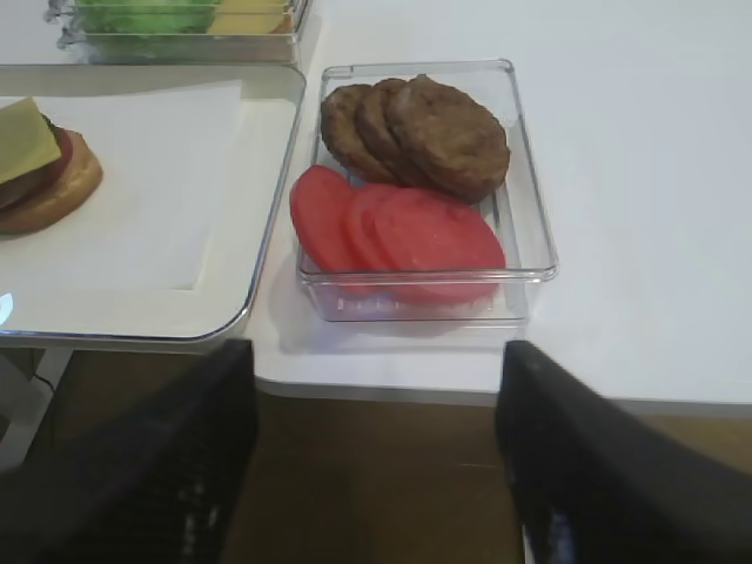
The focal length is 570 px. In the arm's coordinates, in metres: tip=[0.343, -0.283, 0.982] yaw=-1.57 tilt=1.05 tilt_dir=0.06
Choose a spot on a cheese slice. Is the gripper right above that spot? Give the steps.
Cheese slice: at (22, 140)
Going straight down, the gripper lands at: (407, 558)
Error right in the picture ≈ -0.243 m
Error up in the picture ≈ 0.241 m
Picture right, in the arm's axes = (cos(yaw), sin(yaw)) = (cos(-1.57), sin(-1.57)) = (0.001, -1.000)
Picture up, in the arm's axes = (-sin(yaw), cos(yaw)) = (1.000, 0.001)
Move = error right * picture right + error up * picture up = -0.243 * (0.001, -1.000) + 0.241 * (1.000, 0.001) = (0.241, 0.243) m
Goal = tip + move = (0.343, -0.283) + (0.241, 0.243) = (0.584, -0.040) m
Distance to move = sqrt(0.241^2 + 0.243^2) = 0.342 m
Lined up (within 0.02 m)? 0.342 >= 0.02, so no
